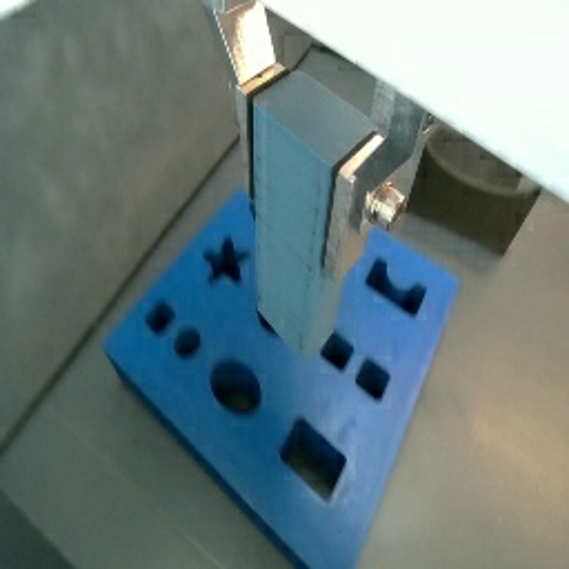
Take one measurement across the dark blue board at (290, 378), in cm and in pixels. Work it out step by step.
Physical size ≈ 23.8 cm
Edge pixels: (126, 318), (408, 422)
Apparent size = √((408 - 126)² + (422 - 318)²) = 301 px
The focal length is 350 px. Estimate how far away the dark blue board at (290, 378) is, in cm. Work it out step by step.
Distance = focal length · physical size / apparent size = 350 · 23.8 / 301 = 27.7 cm
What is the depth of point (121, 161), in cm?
38.0
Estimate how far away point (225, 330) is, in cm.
29.6
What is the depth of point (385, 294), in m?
0.33
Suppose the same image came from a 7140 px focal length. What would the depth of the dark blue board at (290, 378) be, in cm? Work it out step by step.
Distance = focal length · physical size / apparent size = 7140 · 23.8 / 301 = 564.6 cm
